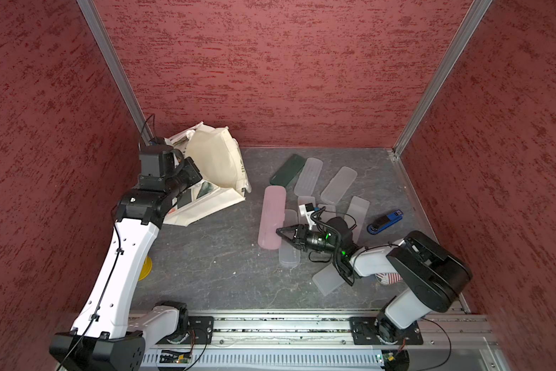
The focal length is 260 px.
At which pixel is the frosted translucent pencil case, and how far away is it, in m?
(337, 188), 1.084 m
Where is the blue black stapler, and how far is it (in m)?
(394, 216), 0.964 m
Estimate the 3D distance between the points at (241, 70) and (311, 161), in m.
0.492
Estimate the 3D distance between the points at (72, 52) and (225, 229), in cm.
73.2
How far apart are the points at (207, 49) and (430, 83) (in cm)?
84.5
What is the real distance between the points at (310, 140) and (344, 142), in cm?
16.4
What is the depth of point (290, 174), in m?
1.132
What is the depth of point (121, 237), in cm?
44.0
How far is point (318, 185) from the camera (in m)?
1.096
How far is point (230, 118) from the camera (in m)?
1.124
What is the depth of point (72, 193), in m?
0.748
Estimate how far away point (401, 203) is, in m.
1.046
